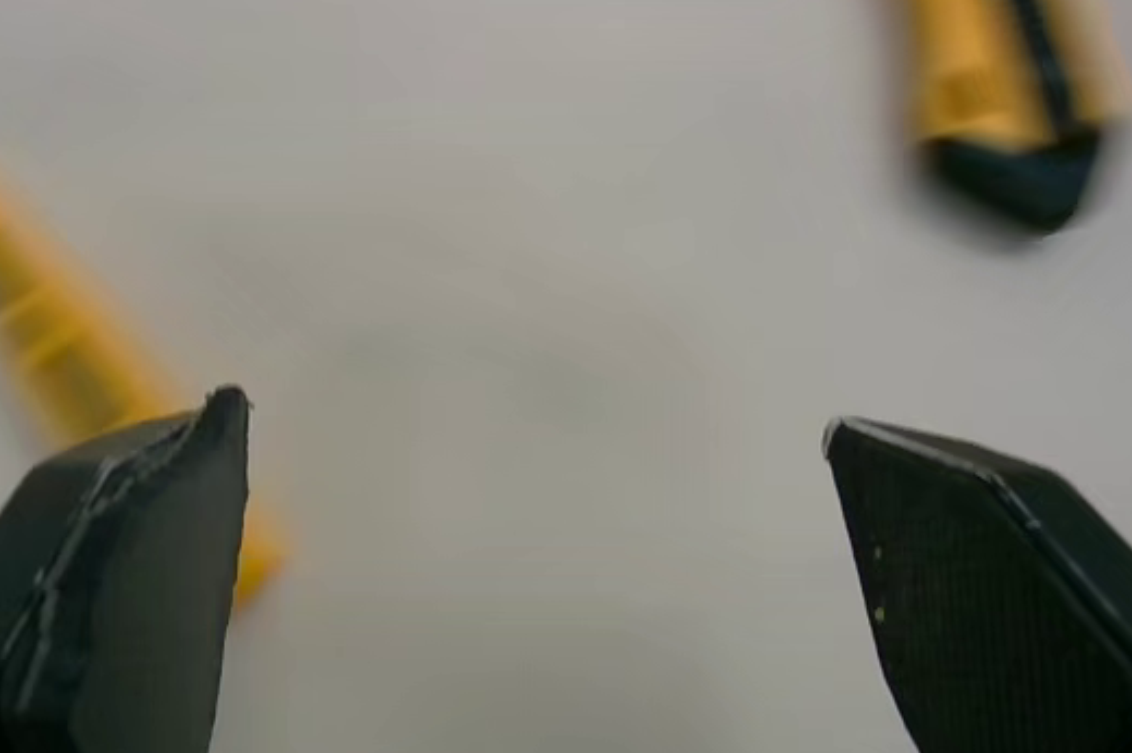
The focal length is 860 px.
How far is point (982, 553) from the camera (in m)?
0.069
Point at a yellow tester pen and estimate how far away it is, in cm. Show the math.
Pixel: (1019, 77)
Edge pixels: (915, 101), (1124, 87)
Size in pixels = sqrt((1124 - 915)^2 + (101 - 87)^2) = 209 px
Physical size ≈ 3.9 cm
Distance = focal length * physical size / size in pixels = 860 * 3.9 / 209 = 16.0 cm
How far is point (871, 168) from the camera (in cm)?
16.4
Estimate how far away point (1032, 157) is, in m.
0.162
